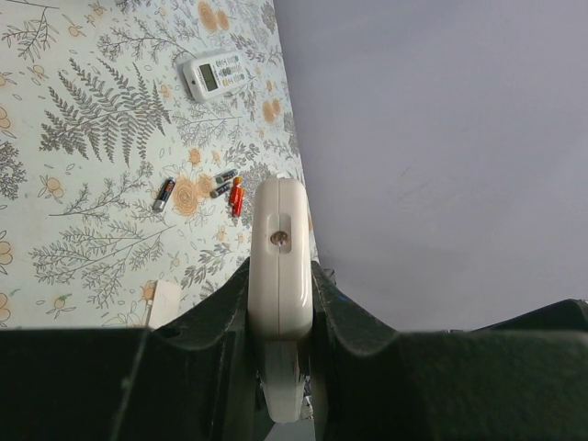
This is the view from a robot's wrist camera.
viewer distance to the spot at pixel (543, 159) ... 0.620 meters
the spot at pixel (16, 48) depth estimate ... 0.267 meters
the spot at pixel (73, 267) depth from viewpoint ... 0.290 meters
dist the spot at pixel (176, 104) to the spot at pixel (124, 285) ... 0.217 meters
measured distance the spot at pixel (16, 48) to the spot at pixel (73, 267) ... 0.171 meters
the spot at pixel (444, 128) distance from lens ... 0.672 meters
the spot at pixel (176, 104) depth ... 0.420 meters
